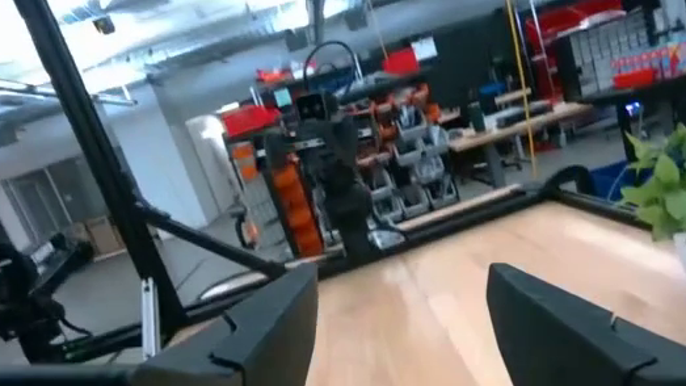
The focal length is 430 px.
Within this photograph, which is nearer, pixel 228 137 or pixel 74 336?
pixel 74 336

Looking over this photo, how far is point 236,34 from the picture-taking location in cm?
521.5

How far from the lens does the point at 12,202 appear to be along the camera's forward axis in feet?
16.749

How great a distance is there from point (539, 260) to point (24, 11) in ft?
2.803

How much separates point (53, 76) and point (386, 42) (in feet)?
15.597

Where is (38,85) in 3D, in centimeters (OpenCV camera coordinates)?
(-344.2, -120.7, 495.5)

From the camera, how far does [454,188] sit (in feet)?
8.181

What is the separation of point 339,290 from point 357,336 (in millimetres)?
173

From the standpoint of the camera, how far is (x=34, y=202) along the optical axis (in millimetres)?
5119

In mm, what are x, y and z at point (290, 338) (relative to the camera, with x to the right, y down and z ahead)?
(-10, 27, 79)

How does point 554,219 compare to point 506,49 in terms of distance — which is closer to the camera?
point 554,219

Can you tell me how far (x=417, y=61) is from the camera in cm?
240.8

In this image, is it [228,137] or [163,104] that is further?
[163,104]

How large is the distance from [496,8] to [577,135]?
176.3cm

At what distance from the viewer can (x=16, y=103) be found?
499.3 centimetres

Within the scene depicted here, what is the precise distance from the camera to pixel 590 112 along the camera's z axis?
7.373ft

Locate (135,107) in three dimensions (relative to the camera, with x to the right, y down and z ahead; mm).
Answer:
(-2503, -1036, 5260)

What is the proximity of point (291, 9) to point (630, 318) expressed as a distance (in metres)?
5.326

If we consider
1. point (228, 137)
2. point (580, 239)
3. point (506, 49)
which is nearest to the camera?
point (580, 239)

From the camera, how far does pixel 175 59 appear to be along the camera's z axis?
5257mm

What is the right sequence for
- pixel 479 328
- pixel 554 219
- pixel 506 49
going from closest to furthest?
pixel 479 328 → pixel 554 219 → pixel 506 49

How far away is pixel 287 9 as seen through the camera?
512.3 cm

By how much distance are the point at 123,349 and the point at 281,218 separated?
2133 millimetres
